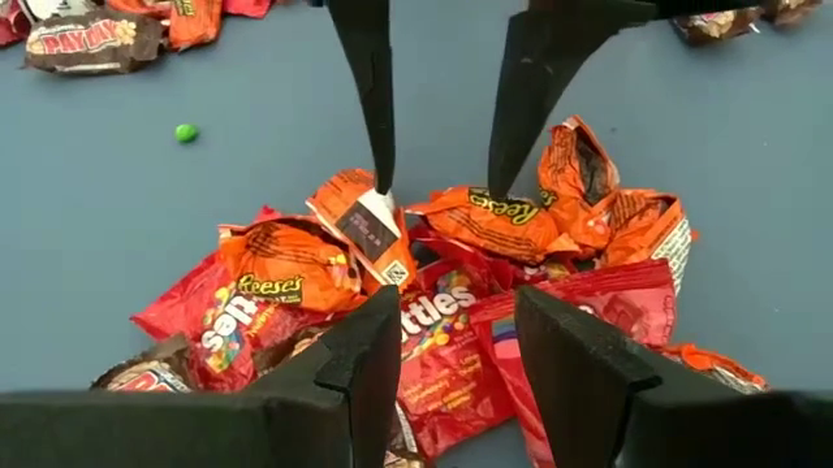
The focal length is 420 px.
How far in the gripper's pointing direction does the red wrapper at (x=452, y=397) lie beyond the fingertips? A rough figure will do.
Answer: 3 cm
How distant is the orange-wrapped candy at (x=577, y=169) from the gripper fingertips? A rough figure will do.
Answer: 13 cm
How far left or right of the fingertips is the orange wrapper at (x=508, y=226)? A rough figure will do.
Answer: Right: 3 cm
Tell me the distance from the viewpoint to the orange wrapper at (x=508, y=226). A rough figure will do.
Answer: 18 cm
